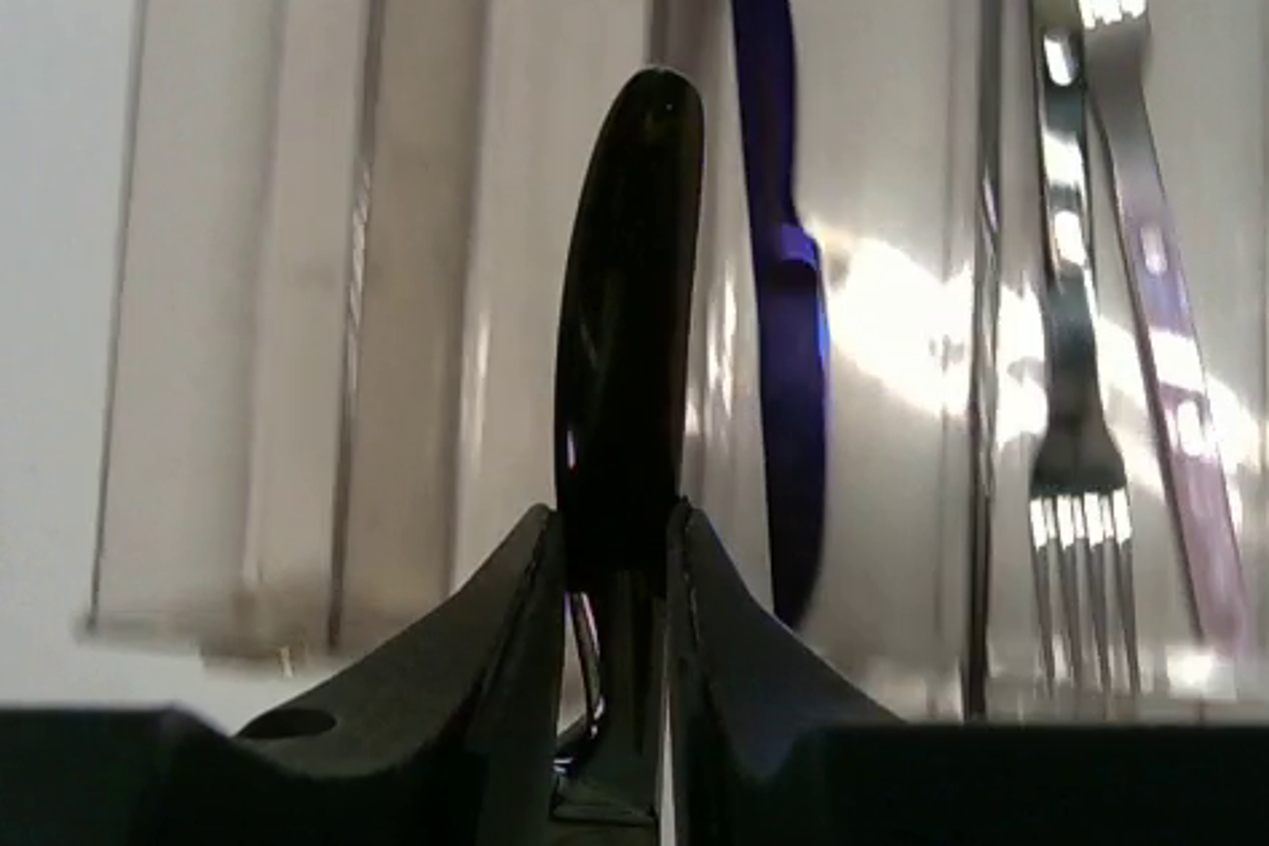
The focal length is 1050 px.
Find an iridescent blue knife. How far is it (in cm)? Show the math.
Position in the image: (785, 252)
Edges: (757, 269), (821, 265)
Size in the image = √((821 - 757)² + (269 - 265)²) = 64 px
Physical size ≈ 1.8 cm
Depth = focal length × physical size / size in the image = 1050 × 1.8 / 64 = 29.5 cm
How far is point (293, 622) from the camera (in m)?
0.340
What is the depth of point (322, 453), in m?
0.341
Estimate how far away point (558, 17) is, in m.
0.326
